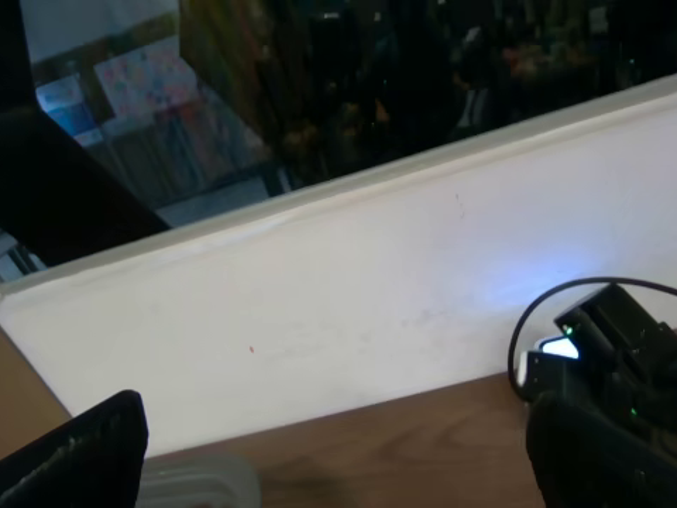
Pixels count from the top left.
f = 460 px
How far is the point at (100, 131) from me, looking through this camera?
[A] 114.6 centimetres
[B] 60.7 centimetres
-> [B]
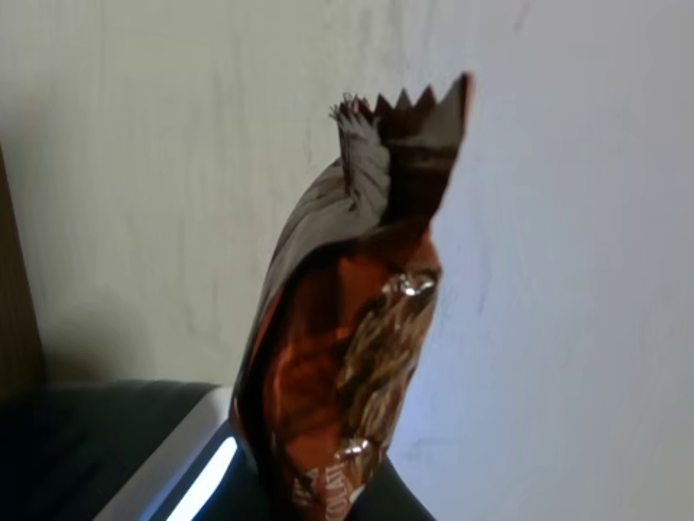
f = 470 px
How far is the point at (500, 482) from me, looking through this camera?
[A] 7.0 centimetres
[B] 22.9 centimetres
[C] 41.5 centimetres
[D] 12.6 centimetres
-> [B]
